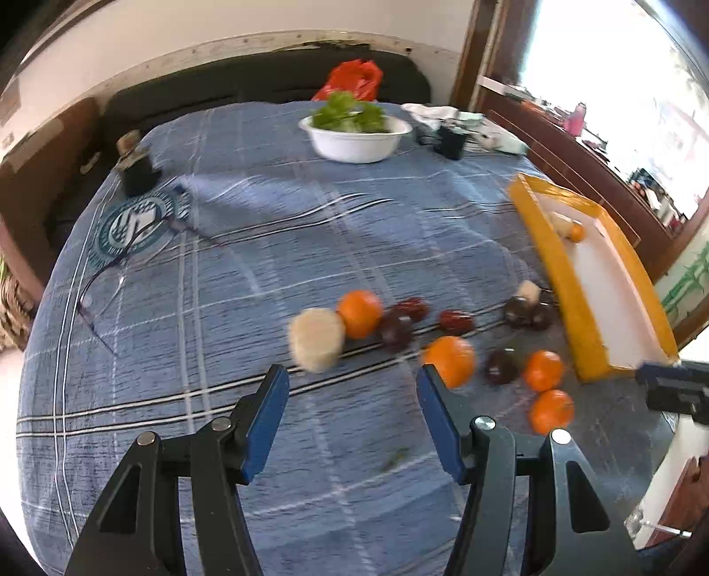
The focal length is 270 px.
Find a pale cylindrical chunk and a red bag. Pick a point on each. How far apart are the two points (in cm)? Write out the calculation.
Pale cylindrical chunk: at (316, 332), depth ≈ 16.6 cm
Red bag: at (358, 76), depth ≈ 78.7 cm
Gap across the image ≈ 86.5 cm
Depth gap = 78.7 − 16.6 = 62.1 cm
Total distance = √(gap across the image² + depth gap²) = √(86.5² + 62.1²) = 106.5 cm
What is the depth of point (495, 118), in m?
1.03
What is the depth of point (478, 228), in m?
0.29
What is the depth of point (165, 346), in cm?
17.2
